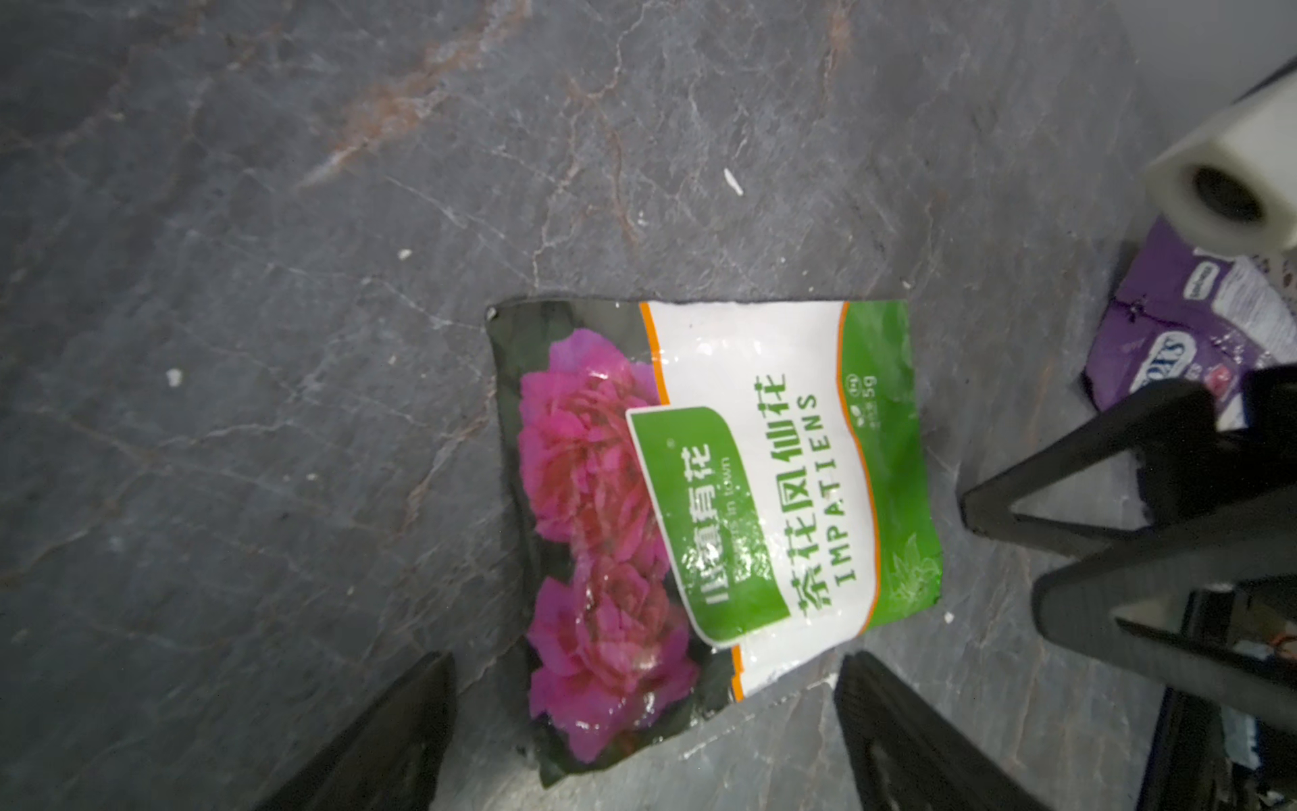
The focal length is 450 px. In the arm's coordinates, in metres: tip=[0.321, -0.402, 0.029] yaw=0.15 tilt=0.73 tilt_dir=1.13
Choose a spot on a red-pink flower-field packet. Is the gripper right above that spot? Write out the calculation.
Red-pink flower-field packet: at (713, 454)
Spot straight below the gripper: (622, 647)
Offset right in the image ~ 0.030 m
Offset up in the image ~ 0.042 m
Image right, in the arm's axes = (cos(yaw), sin(yaw)) = (cos(0.15), sin(0.15)) = (0.989, 0.149)
Image up, in the arm's axes = (-sin(yaw), cos(yaw)) = (-0.149, 0.989)
Move = offset right * image right + offset up * image up = 0.030 * (0.989, 0.149) + 0.042 * (-0.149, 0.989) = (0.023, 0.046) m
New position = tip + move = (0.321, -0.402) + (0.023, 0.046) = (0.344, -0.356) m
Length of the move = sqrt(0.023**2 + 0.046**2) = 0.051 m
Lined up (within 0.02 m)? 0.051 >= 0.02, so no
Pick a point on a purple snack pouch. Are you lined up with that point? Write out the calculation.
Purple snack pouch: at (1173, 316)
Spot straight below the gripper: (622, 647)
Offset right in the image ~ 0.300 m
Offset up in the image ~ 0.110 m
Image right, in the arm's axes = (cos(yaw), sin(yaw)) = (cos(0.15), sin(0.15)) = (0.989, 0.149)
Image up, in the arm's axes = (-sin(yaw), cos(yaw)) = (-0.149, 0.989)
Move = offset right * image right + offset up * image up = 0.300 * (0.989, 0.149) + 0.110 * (-0.149, 0.989) = (0.280, 0.153) m
New position = tip + move = (0.321, -0.402) + (0.280, 0.153) = (0.601, -0.249) m
Length of the move = sqrt(0.280**2 + 0.153**2) = 0.319 m
Lined up (within 0.02 m)? 0.319 >= 0.02, so no
